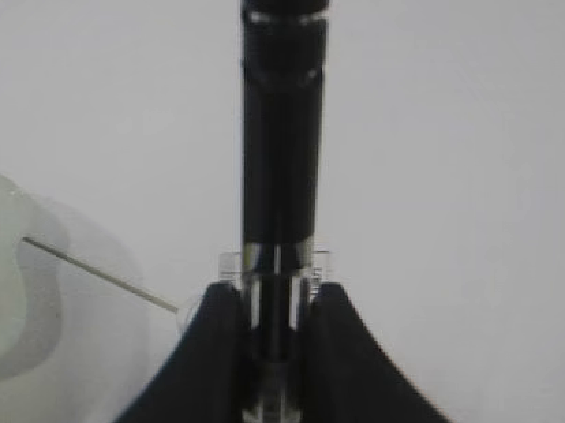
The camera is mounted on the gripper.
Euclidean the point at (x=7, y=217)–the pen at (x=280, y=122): 27.1 centimetres.
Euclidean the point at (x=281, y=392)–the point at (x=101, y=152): 34.6 centimetres.
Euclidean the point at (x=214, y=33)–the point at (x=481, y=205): 28.1 centimetres.
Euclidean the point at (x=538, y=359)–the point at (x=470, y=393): 4.2 centimetres.
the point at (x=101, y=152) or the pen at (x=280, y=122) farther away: The point at (x=101, y=152).
